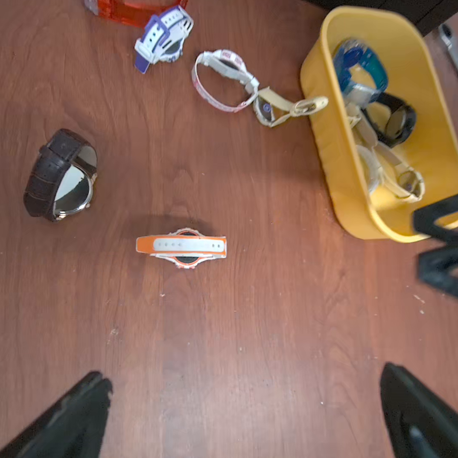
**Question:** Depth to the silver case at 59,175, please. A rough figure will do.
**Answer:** 190mm

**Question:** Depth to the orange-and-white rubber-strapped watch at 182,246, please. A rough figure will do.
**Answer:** 231mm

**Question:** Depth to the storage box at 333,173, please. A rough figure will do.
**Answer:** 317mm

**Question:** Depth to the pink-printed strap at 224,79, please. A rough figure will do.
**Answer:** 314mm

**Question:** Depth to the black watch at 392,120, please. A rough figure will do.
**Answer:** 374mm

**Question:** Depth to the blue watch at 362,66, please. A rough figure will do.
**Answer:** 370mm

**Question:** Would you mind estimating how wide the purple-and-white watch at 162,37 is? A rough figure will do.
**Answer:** 41mm

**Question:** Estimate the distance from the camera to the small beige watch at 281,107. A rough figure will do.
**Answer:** 307mm

